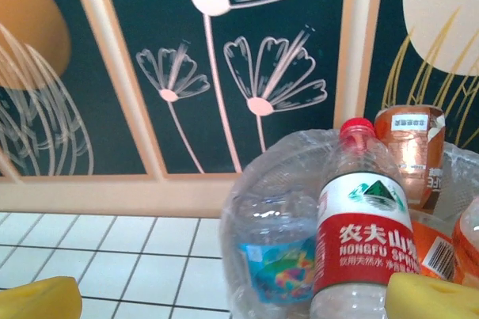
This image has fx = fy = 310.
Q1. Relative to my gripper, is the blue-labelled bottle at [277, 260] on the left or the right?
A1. right

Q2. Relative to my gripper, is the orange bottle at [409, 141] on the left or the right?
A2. right

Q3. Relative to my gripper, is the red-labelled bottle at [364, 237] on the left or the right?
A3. right

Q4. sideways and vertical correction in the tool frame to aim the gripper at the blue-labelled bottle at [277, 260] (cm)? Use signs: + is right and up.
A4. (3.6, -8.8)

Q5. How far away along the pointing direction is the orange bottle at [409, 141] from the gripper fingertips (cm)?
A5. 18.3

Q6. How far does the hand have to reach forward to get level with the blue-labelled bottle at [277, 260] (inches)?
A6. 4.5

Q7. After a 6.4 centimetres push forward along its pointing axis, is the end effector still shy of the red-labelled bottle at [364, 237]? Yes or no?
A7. yes

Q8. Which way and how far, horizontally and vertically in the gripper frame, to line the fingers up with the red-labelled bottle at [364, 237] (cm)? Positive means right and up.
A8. (8.0, -4.3)

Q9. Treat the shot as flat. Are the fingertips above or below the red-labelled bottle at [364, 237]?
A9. below

